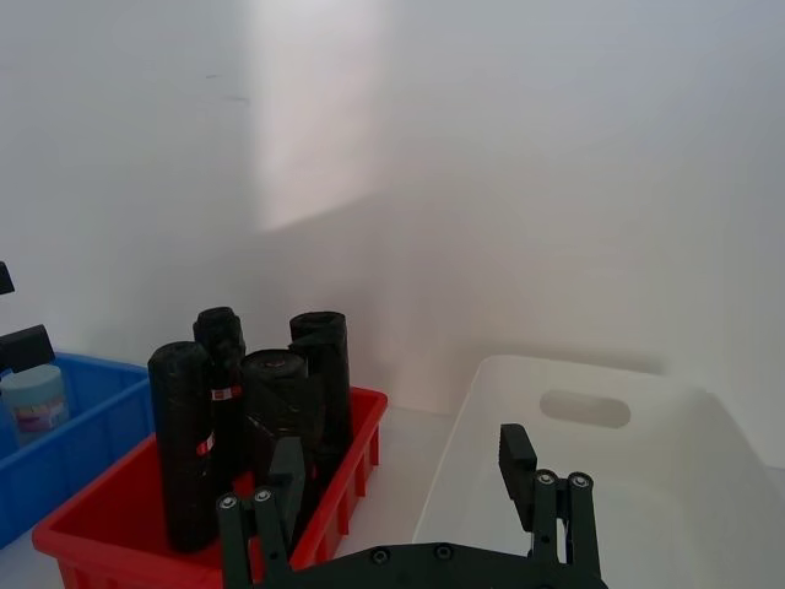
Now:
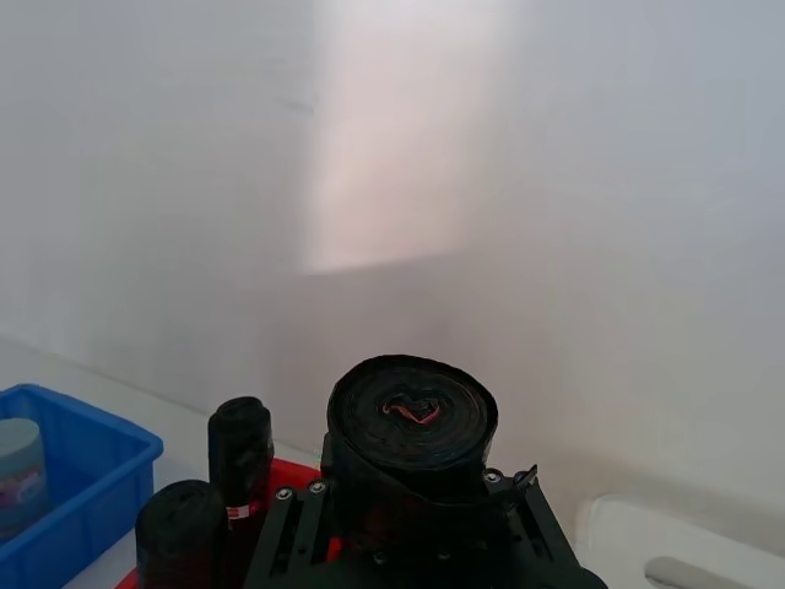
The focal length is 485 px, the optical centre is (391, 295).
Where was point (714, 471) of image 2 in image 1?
[584, 330]
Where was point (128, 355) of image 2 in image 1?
[121, 336]
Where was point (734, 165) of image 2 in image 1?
[544, 95]
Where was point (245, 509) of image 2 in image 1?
[229, 392]
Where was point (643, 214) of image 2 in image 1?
[494, 140]
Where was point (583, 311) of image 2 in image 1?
[468, 222]
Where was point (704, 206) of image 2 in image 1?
[532, 128]
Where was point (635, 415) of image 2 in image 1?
[521, 297]
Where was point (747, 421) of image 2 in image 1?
[596, 284]
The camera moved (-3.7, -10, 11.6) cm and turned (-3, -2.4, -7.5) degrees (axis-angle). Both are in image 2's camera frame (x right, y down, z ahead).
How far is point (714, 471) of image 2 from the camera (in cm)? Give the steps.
Same point in image 1: (584, 330)
Lens distortion: small
Without the rotation = (584, 330) rotated by (3, 2.4, 7.5) degrees = (602, 332)
Parallax in y = 332 − 471 = -139 px
Pixels from centre = 332 − 295 = 37 px
Depth = (focal length × move down − pixels from centre × move ahead) / parallax = (485 × (-10) − 37 × 11.6) / (-139) = (-4850 − 429.2) / (-139) = -5279.2 / (-139) = 38.0 cm
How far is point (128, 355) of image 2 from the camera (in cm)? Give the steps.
Same point in image 1: (121, 336)
Lens distortion: small
Without the rotation = (121, 336) rotated by (3, 2.4, 7.5) degrees = (146, 277)
Parallax in y = 277 − 355 = -78 px
Pixels from centre = 277 − 295 = -18 px
Depth = (focal length × move down − pixels from centre × move ahead) / parallax = (485 × (-10) − (-18) × 11.6) / (-78) = (-4850 − (-208.8)) / (-78) = -4641.2 / (-78) = 59.5 cm
